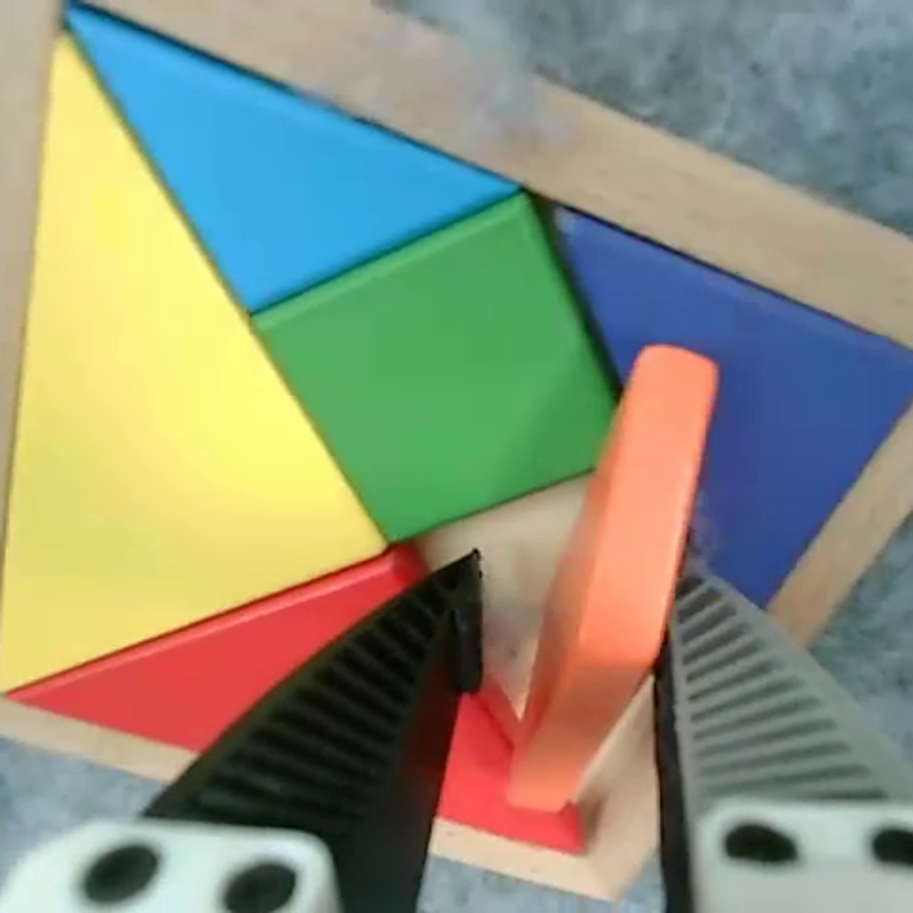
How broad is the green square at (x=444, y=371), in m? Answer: 0.035 m.
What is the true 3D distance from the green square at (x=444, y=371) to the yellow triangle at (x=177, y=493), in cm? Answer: 4.0 cm.
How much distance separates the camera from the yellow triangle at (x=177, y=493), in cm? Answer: 11.3 cm.
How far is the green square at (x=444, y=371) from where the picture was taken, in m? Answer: 0.101 m.
